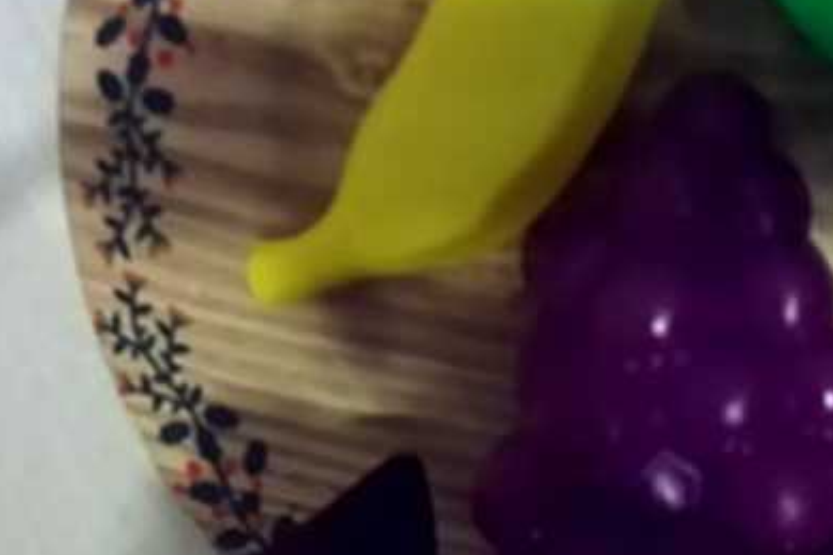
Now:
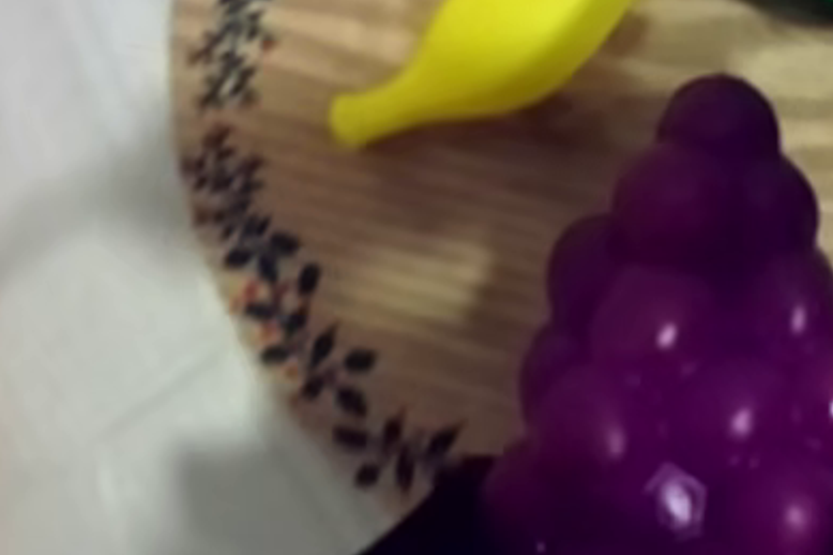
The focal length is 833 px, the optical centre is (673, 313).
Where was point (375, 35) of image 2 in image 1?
[296, 153]
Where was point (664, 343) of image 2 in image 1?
moved
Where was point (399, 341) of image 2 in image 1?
hidden
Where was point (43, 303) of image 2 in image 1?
out of view
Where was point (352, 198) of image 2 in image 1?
[291, 359]
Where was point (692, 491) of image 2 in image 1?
moved
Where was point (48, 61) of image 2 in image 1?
out of view
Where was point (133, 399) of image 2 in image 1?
out of view
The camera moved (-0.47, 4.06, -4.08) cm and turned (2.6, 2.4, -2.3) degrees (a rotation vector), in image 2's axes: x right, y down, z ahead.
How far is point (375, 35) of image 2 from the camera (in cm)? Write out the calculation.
Same point in image 1: (296, 153)
Lens distortion: too large to triangulate
Estimated depth ≈ 18.3 cm
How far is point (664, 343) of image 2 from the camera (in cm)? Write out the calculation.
Same point in image 1: it moved, so can't triangulate
Estimated depth ≈ 10.9 cm
